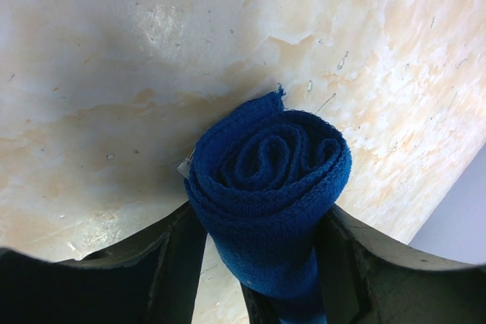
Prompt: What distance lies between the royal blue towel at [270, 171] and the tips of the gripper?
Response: 34 mm

